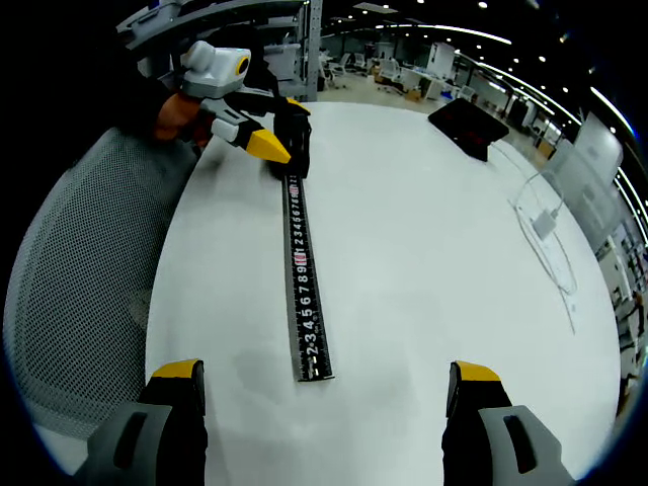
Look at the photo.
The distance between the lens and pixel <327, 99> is 91.7 inches.
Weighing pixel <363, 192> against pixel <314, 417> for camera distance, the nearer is pixel <314, 417>.
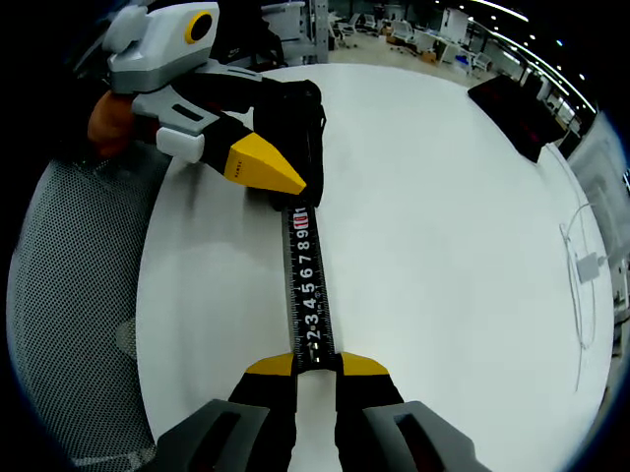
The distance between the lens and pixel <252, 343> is 5.1 inches.
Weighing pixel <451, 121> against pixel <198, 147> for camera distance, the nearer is pixel <198, 147>.
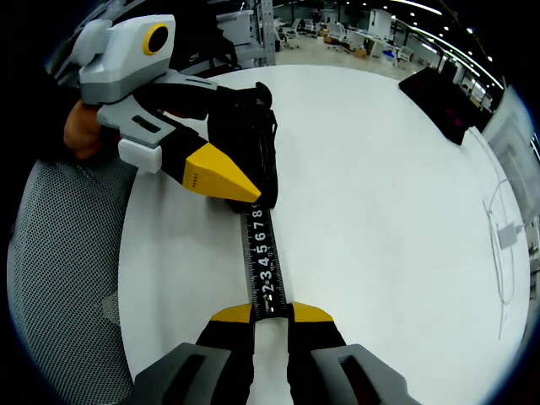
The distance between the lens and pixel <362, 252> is 5.5 inches.
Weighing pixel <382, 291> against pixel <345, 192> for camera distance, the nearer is pixel <382, 291>.
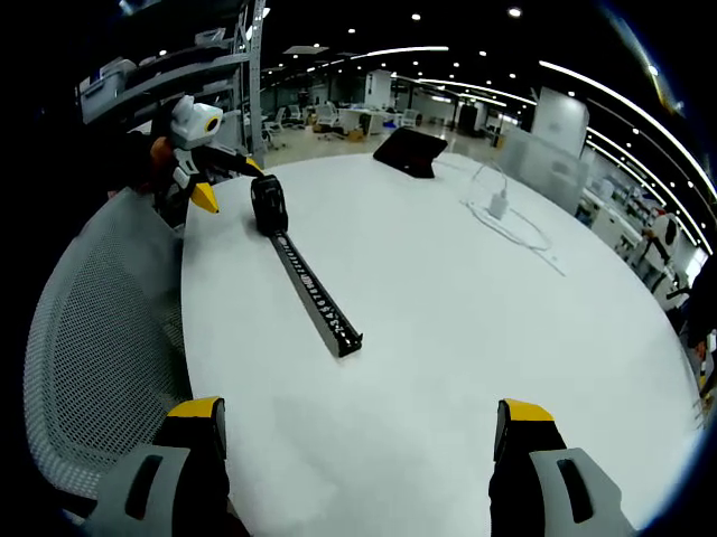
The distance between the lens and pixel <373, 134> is 153.4 inches.
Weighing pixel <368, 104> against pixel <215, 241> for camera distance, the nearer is pixel <215, 241>.
